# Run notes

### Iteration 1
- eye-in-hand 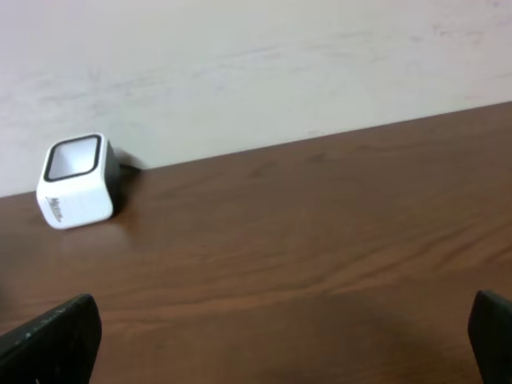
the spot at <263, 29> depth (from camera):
54 cm
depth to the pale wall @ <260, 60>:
56 cm
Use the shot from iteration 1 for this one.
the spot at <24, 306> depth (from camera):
39 cm
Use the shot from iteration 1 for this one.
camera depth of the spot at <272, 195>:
48 cm

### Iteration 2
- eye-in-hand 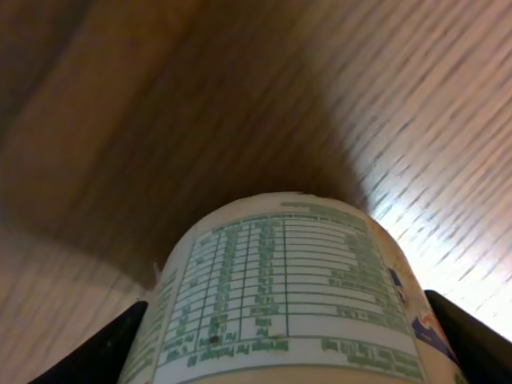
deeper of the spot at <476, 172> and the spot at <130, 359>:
The spot at <476, 172>
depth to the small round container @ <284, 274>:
7 cm
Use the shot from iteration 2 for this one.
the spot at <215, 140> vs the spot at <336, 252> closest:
The spot at <336, 252>

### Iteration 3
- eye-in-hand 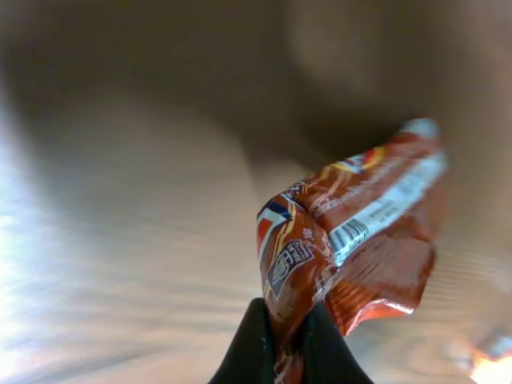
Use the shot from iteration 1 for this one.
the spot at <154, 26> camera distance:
53 cm
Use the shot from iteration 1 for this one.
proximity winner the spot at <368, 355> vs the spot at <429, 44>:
The spot at <368, 355>
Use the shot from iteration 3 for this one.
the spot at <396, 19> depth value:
15 cm
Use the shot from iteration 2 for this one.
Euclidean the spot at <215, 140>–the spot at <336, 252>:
4 cm
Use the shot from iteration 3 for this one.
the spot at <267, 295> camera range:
9 cm
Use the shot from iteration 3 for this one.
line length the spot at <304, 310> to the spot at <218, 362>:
13 cm
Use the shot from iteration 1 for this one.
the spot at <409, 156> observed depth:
50 cm
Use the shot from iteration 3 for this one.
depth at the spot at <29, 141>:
10 cm
